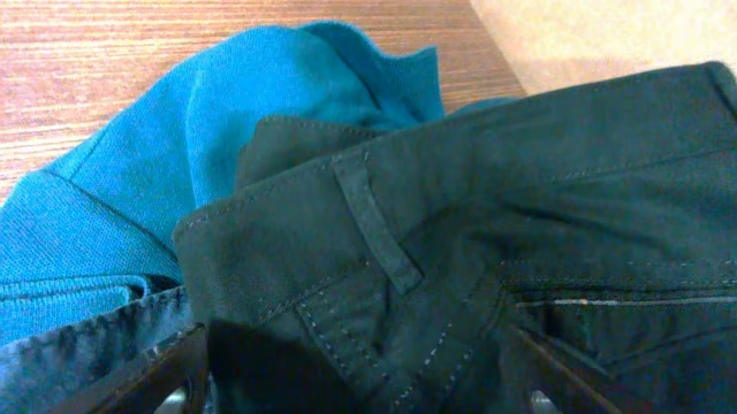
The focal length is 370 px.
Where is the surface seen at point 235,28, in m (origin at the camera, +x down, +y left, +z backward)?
(-0.100, 0.073, -0.208)

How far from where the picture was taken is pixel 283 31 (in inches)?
6.13

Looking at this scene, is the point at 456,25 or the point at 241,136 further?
the point at 456,25

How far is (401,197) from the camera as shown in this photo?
0.132m

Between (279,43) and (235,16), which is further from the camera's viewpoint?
(235,16)

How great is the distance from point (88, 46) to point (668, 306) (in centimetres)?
28.2

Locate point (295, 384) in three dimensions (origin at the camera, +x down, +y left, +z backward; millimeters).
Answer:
(50, 20, -104)

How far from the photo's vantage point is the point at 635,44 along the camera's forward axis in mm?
219

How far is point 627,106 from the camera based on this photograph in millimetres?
152

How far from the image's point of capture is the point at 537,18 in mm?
264

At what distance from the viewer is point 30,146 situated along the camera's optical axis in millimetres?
152

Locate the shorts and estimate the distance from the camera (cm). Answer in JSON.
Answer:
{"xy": [599, 230], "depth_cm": 15.7}

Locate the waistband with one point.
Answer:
(461, 161)

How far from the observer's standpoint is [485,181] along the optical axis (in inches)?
5.89

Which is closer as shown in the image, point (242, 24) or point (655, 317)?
point (655, 317)

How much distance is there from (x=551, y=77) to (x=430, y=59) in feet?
0.438

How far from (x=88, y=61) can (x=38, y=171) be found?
0.064 metres

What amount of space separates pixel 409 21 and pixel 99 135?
0.205m

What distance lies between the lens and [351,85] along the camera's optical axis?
6.88 inches
